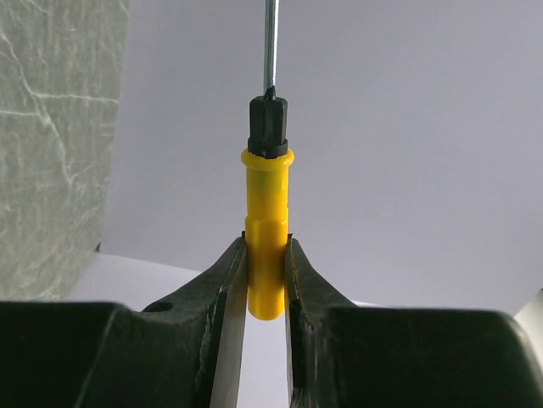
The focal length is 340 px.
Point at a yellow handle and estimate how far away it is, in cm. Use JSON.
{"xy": [266, 221], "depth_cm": 12.6}
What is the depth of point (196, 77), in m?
0.634
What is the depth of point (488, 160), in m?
0.704
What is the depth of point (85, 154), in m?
0.515
